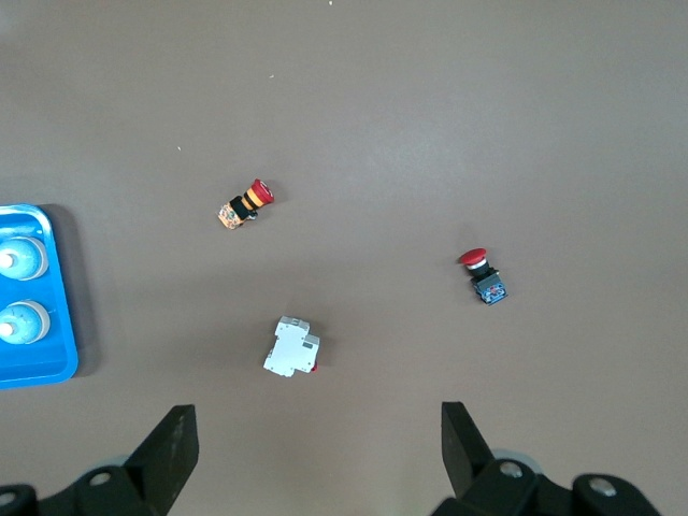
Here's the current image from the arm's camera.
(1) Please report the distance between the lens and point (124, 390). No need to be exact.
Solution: 64 centimeters
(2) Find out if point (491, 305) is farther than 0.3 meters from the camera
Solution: yes
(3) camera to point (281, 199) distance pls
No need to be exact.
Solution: 60 centimeters
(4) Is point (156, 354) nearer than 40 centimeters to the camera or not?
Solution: no
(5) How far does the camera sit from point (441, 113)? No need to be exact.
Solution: 59 centimeters
